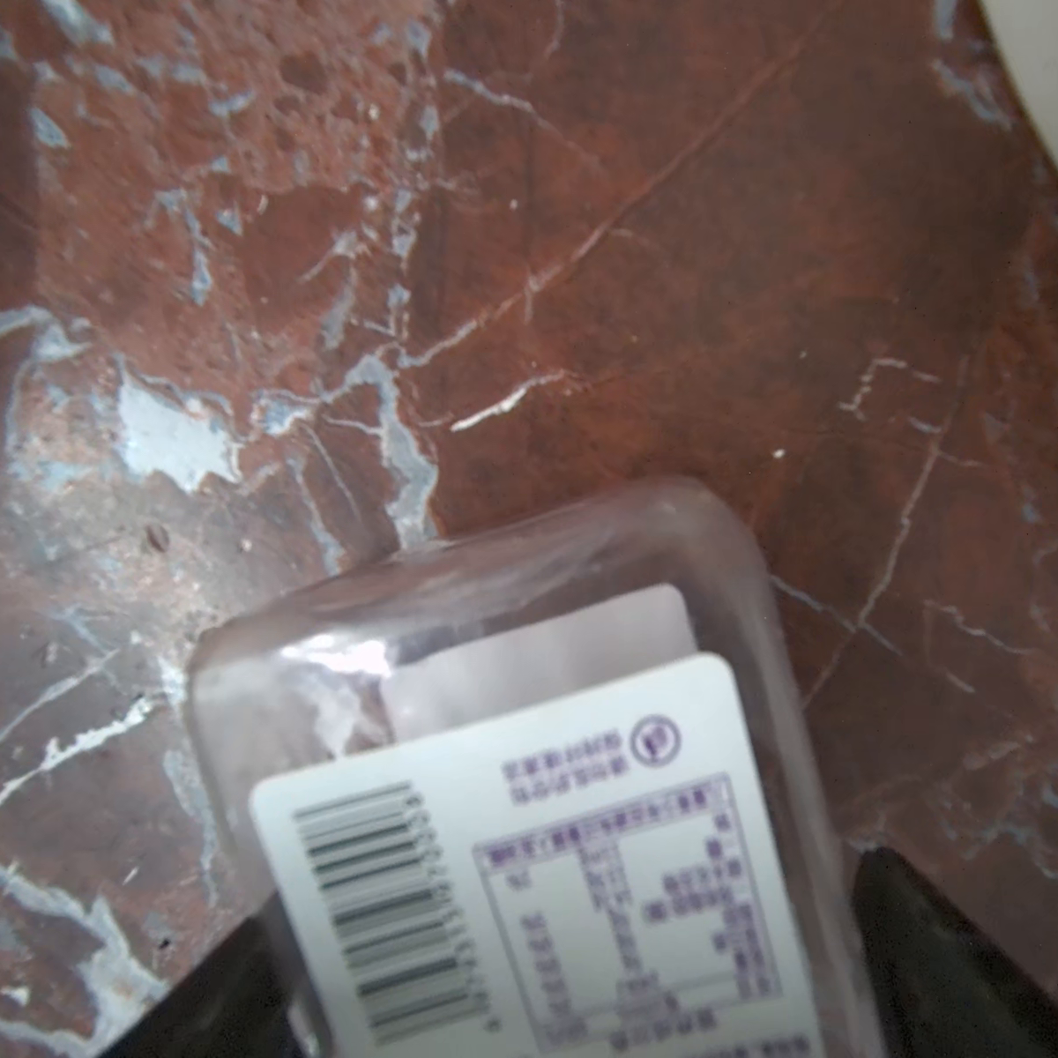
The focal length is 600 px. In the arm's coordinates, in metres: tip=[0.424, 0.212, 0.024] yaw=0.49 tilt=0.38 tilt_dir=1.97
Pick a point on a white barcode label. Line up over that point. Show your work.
White barcode label: at (527, 872)
Where the gripper would land: (587, 827)
Offset right in the image ≈ -0.008 m
Offset up in the image ≈ 0.021 m (measured in the arm's xy plane; from this camera angle, the point appears below the landing spot)
Image right, in the arm's axes = (cos(yaw), sin(yaw)) = (cos(0.49), sin(0.49)) = (0.882, 0.471)
Image up, in the arm's axes = (-sin(yaw), cos(yaw)) = (-0.471, 0.882)
Move = offset right * image right + offset up * image up = -0.008 * (0.882, 0.471) + 0.021 * (-0.471, 0.882) = (-0.017, 0.015) m
Goal = tip + move = (0.424, 0.212) + (-0.017, 0.015) = (0.407, 0.227) m
Length of the move = sqrt((-0.017)^2 + 0.015^2) = 0.023 m
Lined up before moving (within 0.02 m)? 0.023 >= 0.02, so no
